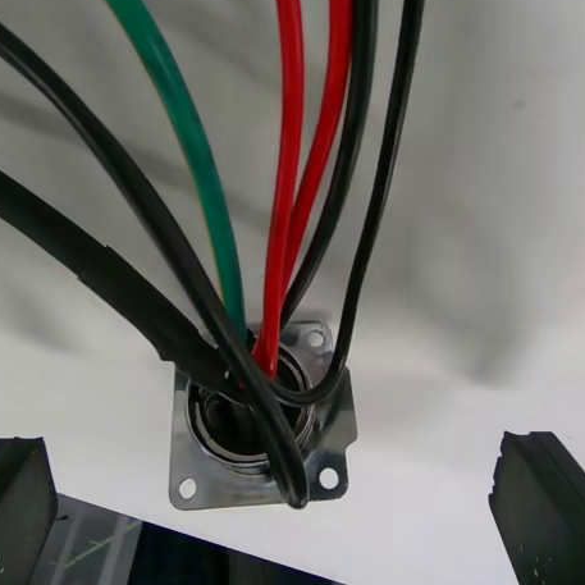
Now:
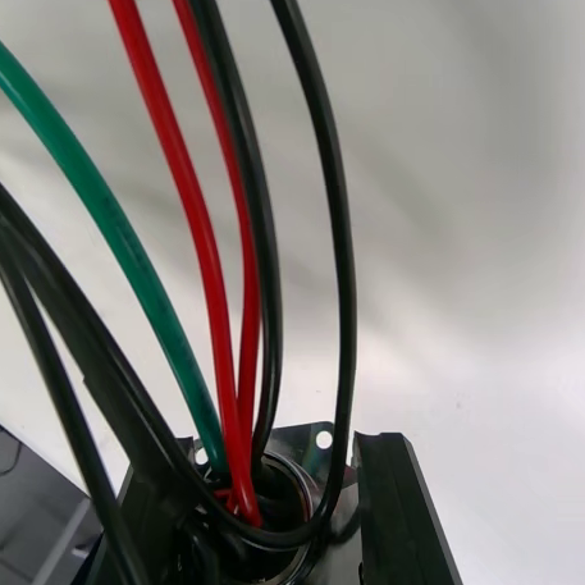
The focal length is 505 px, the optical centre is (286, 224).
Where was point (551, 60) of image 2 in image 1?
out of view
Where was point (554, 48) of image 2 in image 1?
out of view
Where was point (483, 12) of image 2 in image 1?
out of view
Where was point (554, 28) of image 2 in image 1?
out of view
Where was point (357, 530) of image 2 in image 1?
on the gripper
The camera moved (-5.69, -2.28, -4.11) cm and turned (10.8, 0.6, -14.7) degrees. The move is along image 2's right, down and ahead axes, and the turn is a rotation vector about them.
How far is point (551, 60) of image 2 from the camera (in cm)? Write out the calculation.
Match in image 1: out of view, so can't triangulate
Depth by eye ~ 11.6 cm
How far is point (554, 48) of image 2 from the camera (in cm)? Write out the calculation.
Match in image 1: out of view, so can't triangulate
Depth by eye ~ 11.4 cm
